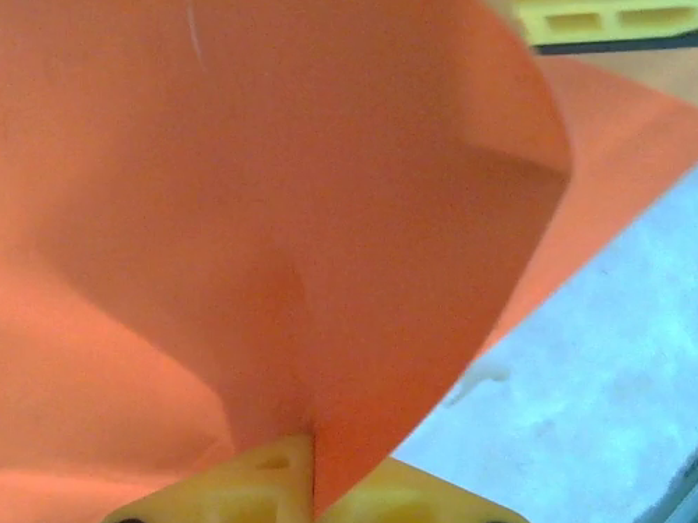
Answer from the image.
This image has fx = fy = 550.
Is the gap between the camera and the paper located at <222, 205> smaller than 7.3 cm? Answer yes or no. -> no
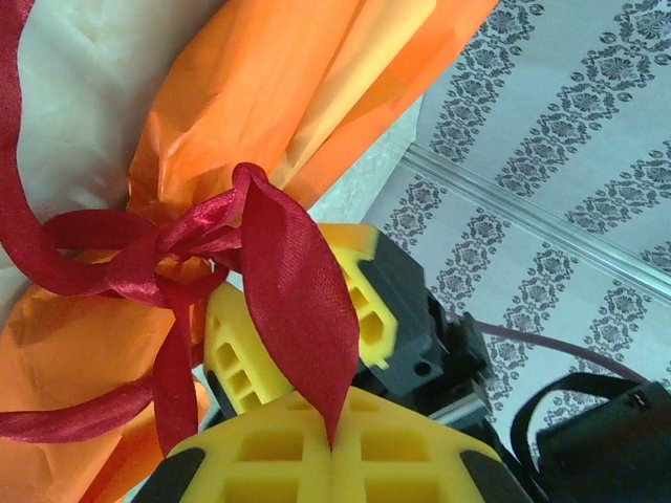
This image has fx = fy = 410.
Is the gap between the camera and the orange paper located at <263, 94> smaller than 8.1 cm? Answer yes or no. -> no
